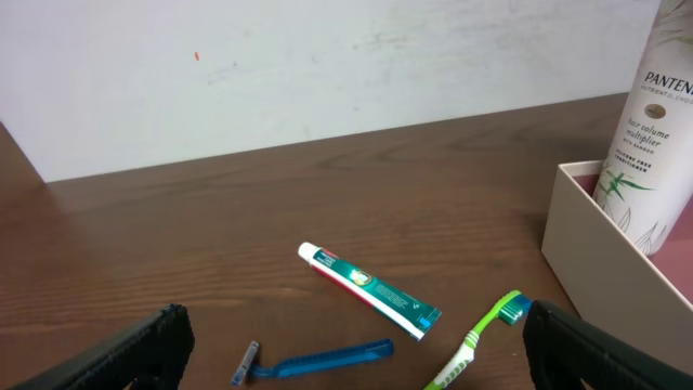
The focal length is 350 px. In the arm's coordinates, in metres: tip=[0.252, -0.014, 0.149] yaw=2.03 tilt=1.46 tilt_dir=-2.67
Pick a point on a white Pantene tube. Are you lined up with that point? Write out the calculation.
White Pantene tube: at (649, 119)
Going straight down, the gripper lands: below the picture
Error right in the picture ≈ 0.176 m
Error up in the picture ≈ 0.135 m
Picture right, in the arm's axes = (cos(yaw), sin(yaw)) = (cos(2.03), sin(2.03)) = (-0.443, 0.896)
Picture up, in the arm's axes = (-sin(yaw), cos(yaw)) = (-0.896, -0.443)
Move = error right · picture right + error up · picture up = 0.176 · (-0.443, 0.896) + 0.135 · (-0.896, -0.443) = (-0.199, 0.098) m
Target = tip + move = (0.252, -0.014) + (-0.199, 0.098) = (0.053, 0.084) m
Length of the move = √((-0.199)² + 0.098²) = 0.222 m
Lined up (within 0.02 m)? 0.222 ≥ 0.02, so no
